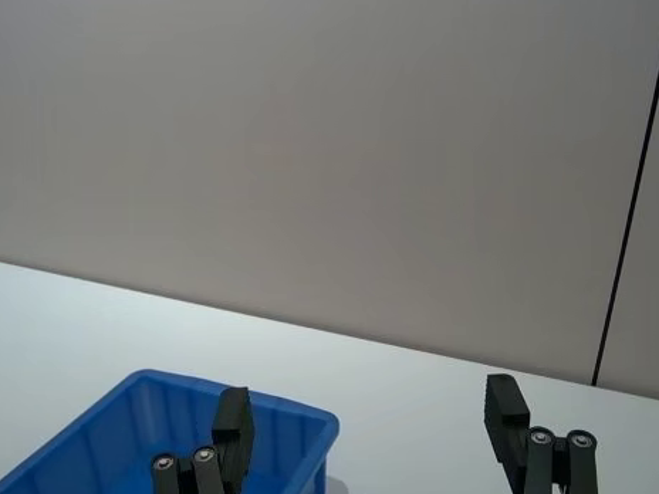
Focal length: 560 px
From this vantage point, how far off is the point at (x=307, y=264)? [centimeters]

About 64.0 centimeters

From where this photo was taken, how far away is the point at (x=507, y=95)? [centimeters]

About 49.6 centimeters

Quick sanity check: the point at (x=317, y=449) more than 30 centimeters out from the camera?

Yes

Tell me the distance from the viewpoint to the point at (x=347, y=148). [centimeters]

About 57.3 centimeters

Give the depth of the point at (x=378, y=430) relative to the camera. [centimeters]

About 49.5 centimeters

